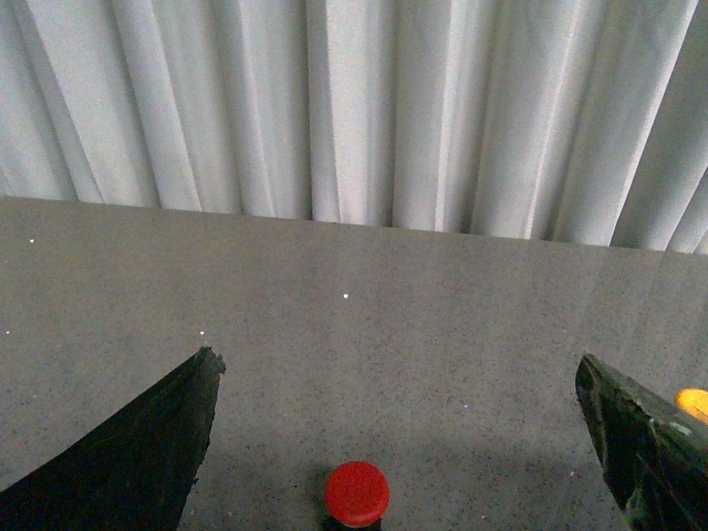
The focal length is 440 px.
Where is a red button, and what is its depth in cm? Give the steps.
Position in the image: (357, 493)
Edges: (323, 495), (389, 495)
Size in the image = 389 - 323 = 66 px
Real size ~ 3.9 cm
Depth = focal length * real size / size in the image = 440 * 3.9 / 66 = 26.0 cm
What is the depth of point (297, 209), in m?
0.732
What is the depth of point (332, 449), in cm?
35.8
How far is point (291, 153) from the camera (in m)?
0.674
